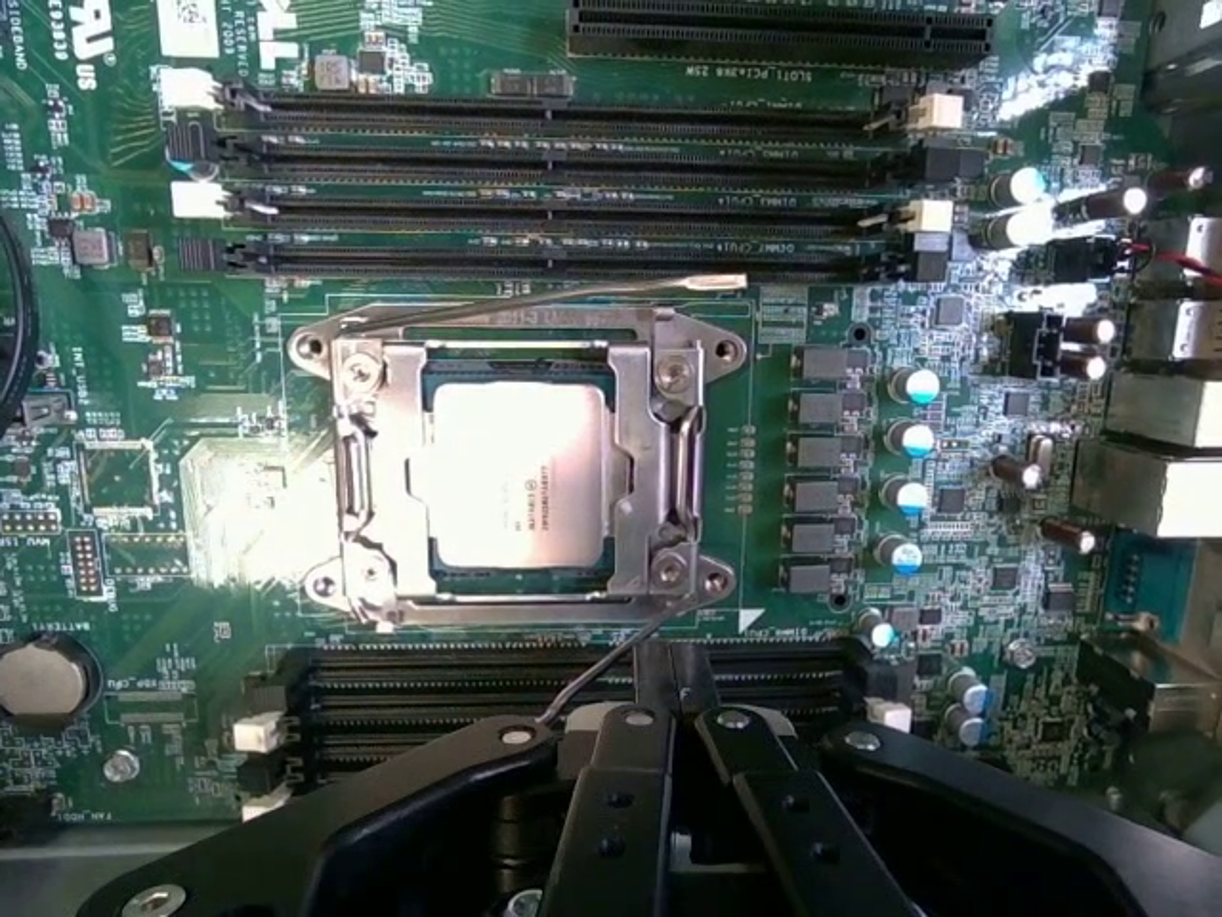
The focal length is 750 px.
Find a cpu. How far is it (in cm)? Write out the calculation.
Location: (520, 480)
Opposite edges: (511, 381), (511, 568)
Span in pixels = 568 - 381 = 187 px
Physical span ~ 4.2 cm
Distance from the camera = focal length * physical span / span in pixels = 750 * 4.2 / 187 = 16.8 cm
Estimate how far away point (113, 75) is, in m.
0.153
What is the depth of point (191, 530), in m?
0.173
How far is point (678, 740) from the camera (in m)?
0.114
